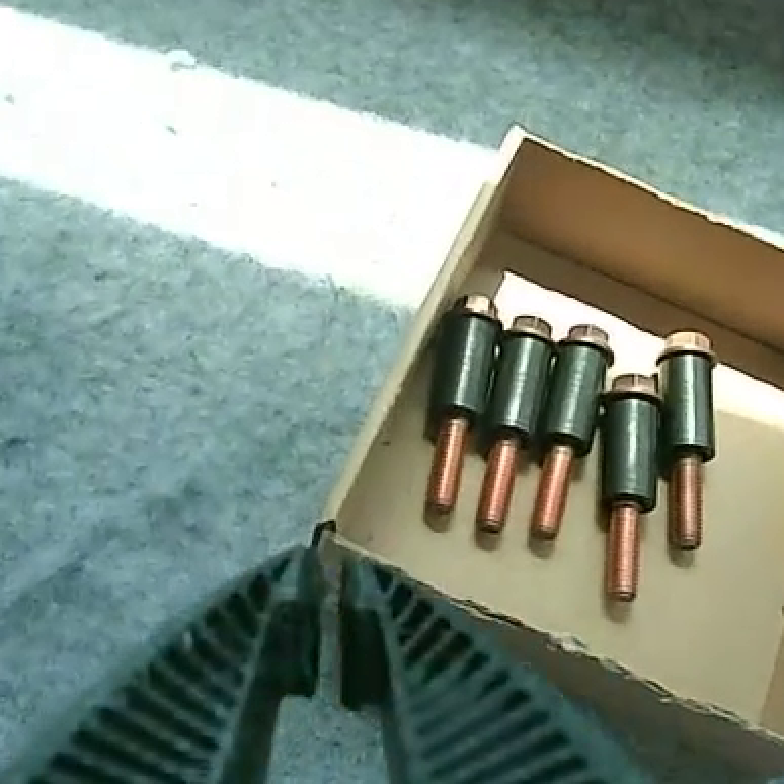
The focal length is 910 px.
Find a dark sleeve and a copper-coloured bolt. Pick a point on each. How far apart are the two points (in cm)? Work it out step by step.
Dark sleeve: at (515, 383), depth ≈ 29.6 cm
Copper-coloured bolt: at (495, 487), depth ≈ 28.7 cm
Offset in the image plane ≈ 3.4 cm
Depth offset = 29.6 − 28.7 = 0.9 cm
Total distance = √(offset in the image plane² + depth offset²) = √(3.4² + 0.9²) = 3.5 cm
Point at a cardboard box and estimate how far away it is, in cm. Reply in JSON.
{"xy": [673, 252], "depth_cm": 31.9}
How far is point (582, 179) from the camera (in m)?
0.305
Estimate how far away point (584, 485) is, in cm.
30.3
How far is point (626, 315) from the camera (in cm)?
33.6
